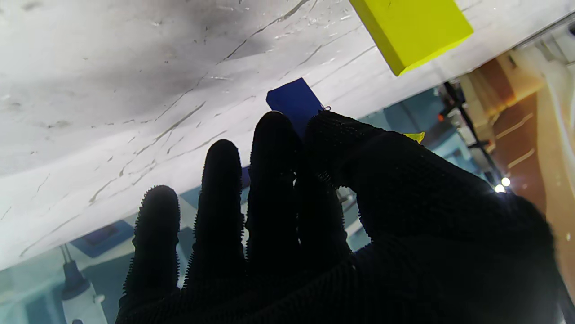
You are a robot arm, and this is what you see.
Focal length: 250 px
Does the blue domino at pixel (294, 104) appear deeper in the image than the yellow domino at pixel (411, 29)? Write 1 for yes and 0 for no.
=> 1
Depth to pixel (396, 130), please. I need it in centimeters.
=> around 78.6 cm
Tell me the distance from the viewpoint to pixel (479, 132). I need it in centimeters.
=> around 94.8 cm
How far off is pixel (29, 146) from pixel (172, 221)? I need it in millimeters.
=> around 61 mm
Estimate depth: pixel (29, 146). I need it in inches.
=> around 3.5 in
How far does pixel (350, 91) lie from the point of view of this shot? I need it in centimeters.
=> around 22.6 cm
